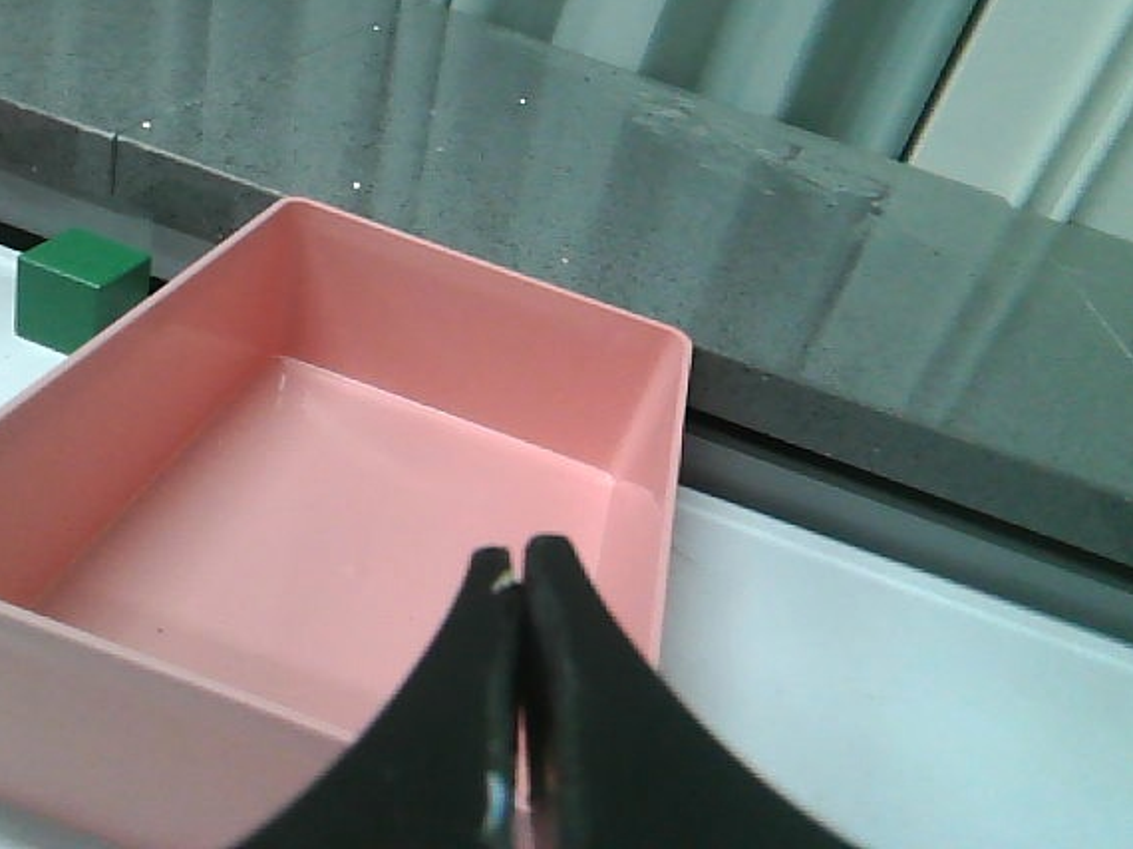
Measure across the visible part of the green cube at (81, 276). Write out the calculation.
Actual size ≈ 6.7 cm
Opposite edges: (55, 349), (97, 235)
Size in the image = √((97 - 55)² + (349 - 235)²) = 121 px
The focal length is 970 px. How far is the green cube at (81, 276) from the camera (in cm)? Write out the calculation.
Distance from the camera = focal length × actual size / size in the image = 970 × 6.7 / 121 = 53.7 cm
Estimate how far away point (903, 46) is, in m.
1.02
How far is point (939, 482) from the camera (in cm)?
54.6
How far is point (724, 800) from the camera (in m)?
0.07
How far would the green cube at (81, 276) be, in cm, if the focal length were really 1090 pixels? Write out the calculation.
Distance from the camera = focal length × actual size / size in the image = 1090 × 6.7 / 121 = 60.4 cm
